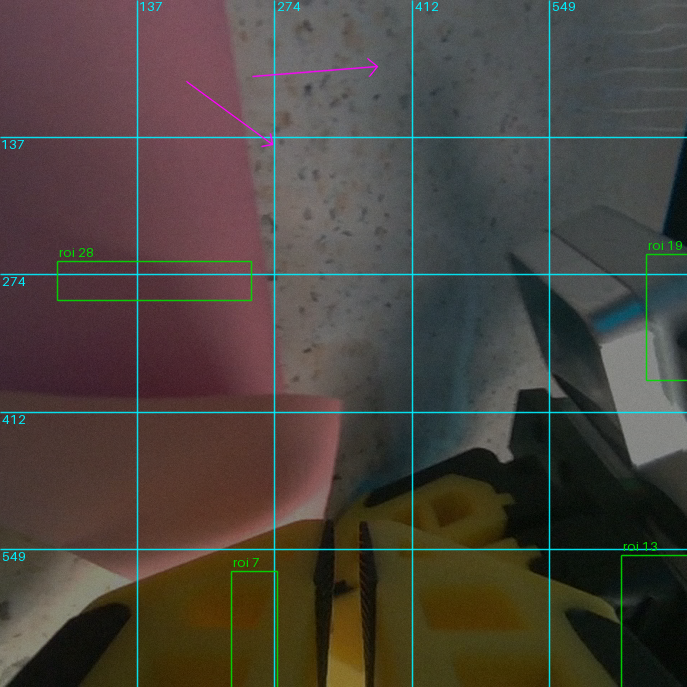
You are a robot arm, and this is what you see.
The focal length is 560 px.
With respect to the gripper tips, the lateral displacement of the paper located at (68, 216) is four centimetres to the left.
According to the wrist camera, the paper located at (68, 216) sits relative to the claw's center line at five centimetres up.
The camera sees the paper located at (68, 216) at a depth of eight centimetres.
